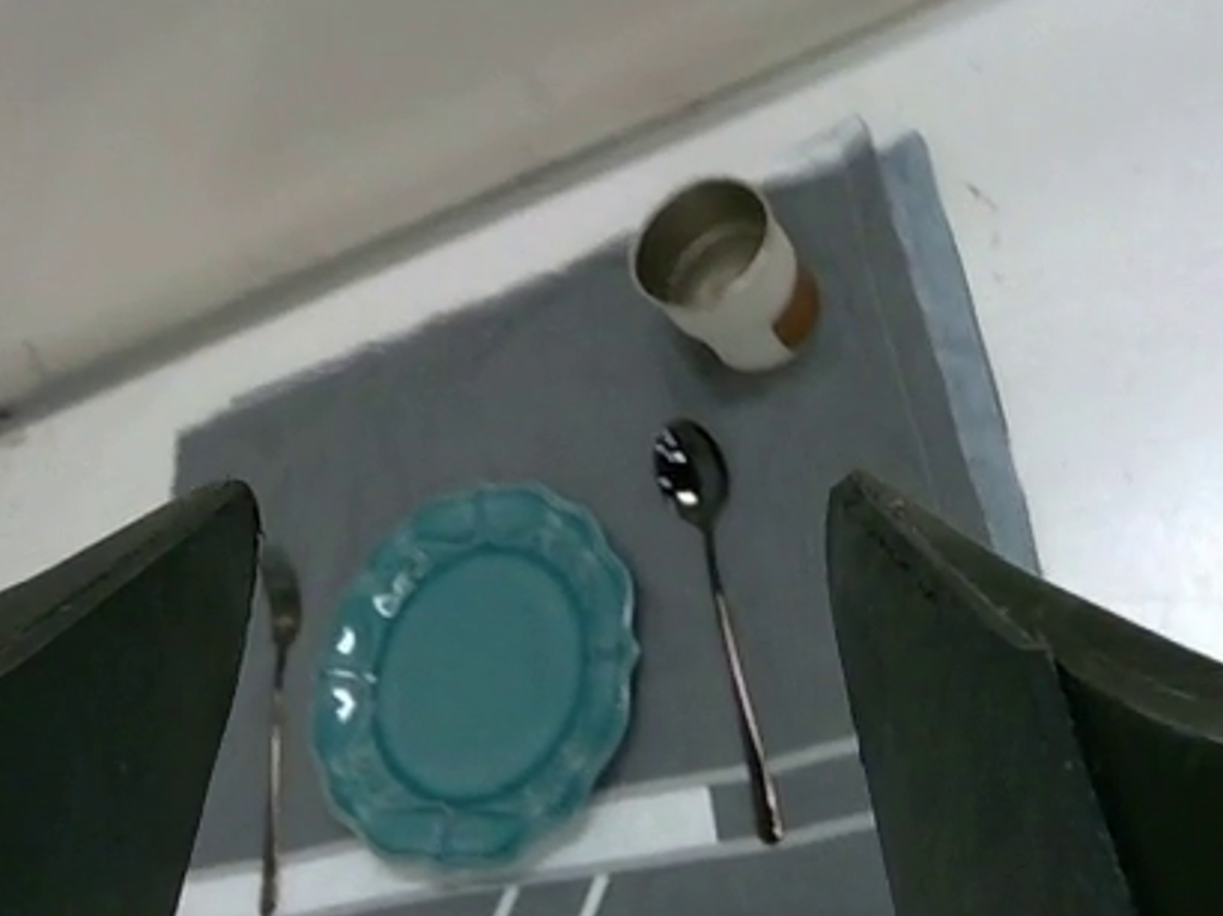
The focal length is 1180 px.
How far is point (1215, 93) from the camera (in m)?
0.57
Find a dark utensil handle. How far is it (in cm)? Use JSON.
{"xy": [768, 819], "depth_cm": 51.8}
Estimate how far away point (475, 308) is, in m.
0.76
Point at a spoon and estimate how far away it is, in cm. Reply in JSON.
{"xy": [687, 463], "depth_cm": 61.5}
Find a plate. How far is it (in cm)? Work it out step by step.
Pixel: (484, 654)
Edges: (475, 490), (475, 866)
Size in pixels = 866 − 490 = 376 px
Actual size ≈ 19.9 cm
Depth = focal length × actual size / size in pixels = 1180 × 19.9 / 376 = 62.5 cm
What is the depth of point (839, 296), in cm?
62.1
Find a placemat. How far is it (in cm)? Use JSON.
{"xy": [663, 908], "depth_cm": 52.2}
